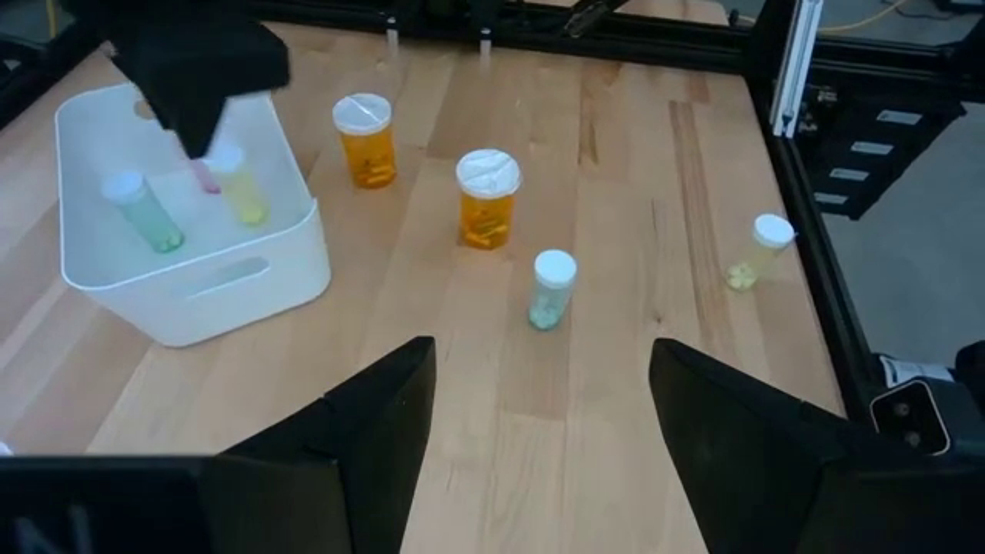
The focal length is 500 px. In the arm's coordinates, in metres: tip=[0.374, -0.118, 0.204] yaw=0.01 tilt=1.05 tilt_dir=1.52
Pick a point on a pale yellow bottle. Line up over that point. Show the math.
Pale yellow bottle: pixel (774, 233)
Spot straight below the gripper: below the picture
Error right in the picture ~ 0.194 m
Error up in the picture ~ 0.190 m
Picture right, in the arm's axes = (cos(yaw), sin(yaw)) = (cos(0.01), sin(0.01)) = (1.000, 0.010)
Picture up, in the arm's axes = (-sin(yaw), cos(yaw)) = (-0.010, 1.000)
Move = error right * picture right + error up * picture up = 0.194 * (1.000, 0.010) + 0.190 * (-0.010, 1.000) = (0.192, 0.192) m
Goal = tip + move = (0.374, -0.118) + (0.192, 0.192) = (0.566, 0.074) m
Length of the move = sqrt(0.192**2 + 0.192**2) = 0.272 m
Lined up before the move (within 0.02 m)? 0.272 >= 0.02, so no
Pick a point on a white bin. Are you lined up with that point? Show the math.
White bin: pixel (240, 274)
Spot straight below the gripper: below the picture
Error right in the picture ~ -0.155 m
Error up in the picture ~ 0.143 m
Picture right, in the arm's axes = (cos(yaw), sin(yaw)) = (cos(0.01), sin(0.01)) = (1.000, 0.010)
Picture up, in the arm's axes = (-sin(yaw), cos(yaw)) = (-0.010, 1.000)
Move = error right * picture right + error up * picture up = -0.155 * (1.000, 0.010) + 0.143 * (-0.010, 1.000) = (-0.156, 0.141) m
Goal = tip + move = (0.374, -0.118) + (-0.156, 0.141) = (0.218, 0.023) m
Length of the move = sqrt((-0.156)**2 + 0.141**2) = 0.210 m
Lined up (within 0.02 m)? 0.210 >= 0.02, so no
